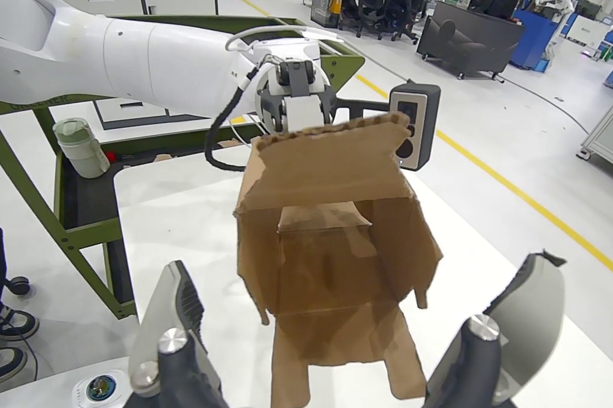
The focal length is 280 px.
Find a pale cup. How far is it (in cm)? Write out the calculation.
Location: (80, 145)
Edges: (65, 119), (97, 177)
Apparent size = √((97 − 65)² + (177 − 119)²) = 66 px
Physical size ≈ 15.4 cm
Distance from the camera = focal length × physical size ÷ apparent size = 280 × 15.4 ÷ 66 = 65.3 cm
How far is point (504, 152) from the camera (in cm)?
230.6
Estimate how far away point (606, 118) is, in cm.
229.6
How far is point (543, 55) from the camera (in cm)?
414.2
